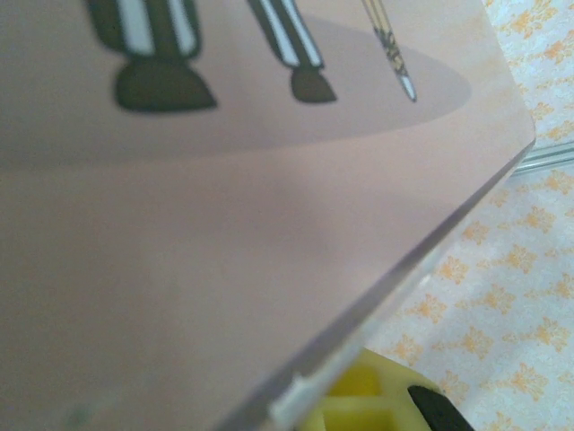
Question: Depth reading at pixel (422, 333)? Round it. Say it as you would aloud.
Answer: sixty-eight centimetres

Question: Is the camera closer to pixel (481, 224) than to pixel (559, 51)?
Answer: no

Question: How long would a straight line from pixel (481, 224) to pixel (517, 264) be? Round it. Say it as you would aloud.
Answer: ten centimetres

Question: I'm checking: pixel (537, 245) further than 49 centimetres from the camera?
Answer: yes

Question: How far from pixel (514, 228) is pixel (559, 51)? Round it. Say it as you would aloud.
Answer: thirty-three centimetres

